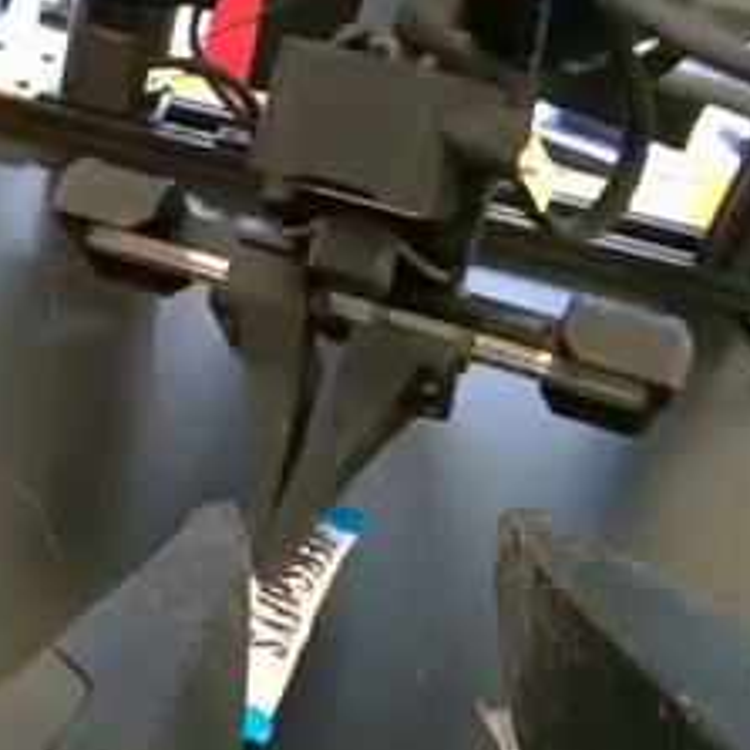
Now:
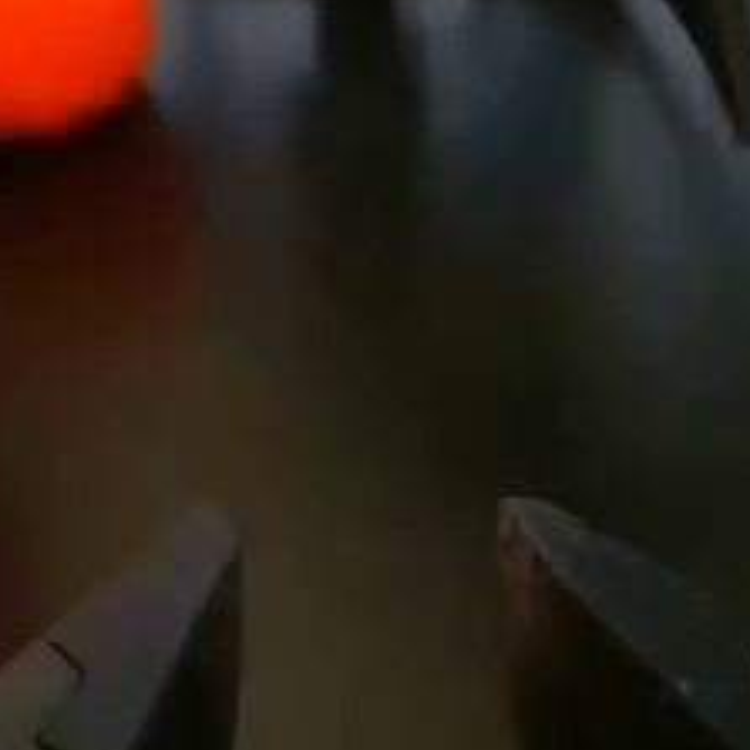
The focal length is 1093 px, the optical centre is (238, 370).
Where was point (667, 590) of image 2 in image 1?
on the gripper
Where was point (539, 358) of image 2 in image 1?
hidden
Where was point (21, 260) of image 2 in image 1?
out of view
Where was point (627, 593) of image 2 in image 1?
on the gripper
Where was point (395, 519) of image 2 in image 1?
out of view
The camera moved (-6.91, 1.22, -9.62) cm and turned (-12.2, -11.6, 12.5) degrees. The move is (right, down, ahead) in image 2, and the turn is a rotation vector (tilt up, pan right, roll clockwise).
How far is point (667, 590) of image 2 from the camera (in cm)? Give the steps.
Match in image 1: it moves with the camera, so can't triangulate
Depth ~ 8.5 cm
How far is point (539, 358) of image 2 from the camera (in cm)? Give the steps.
Match in image 1: hidden, so can't triangulate
Depth ~ 40.6 cm
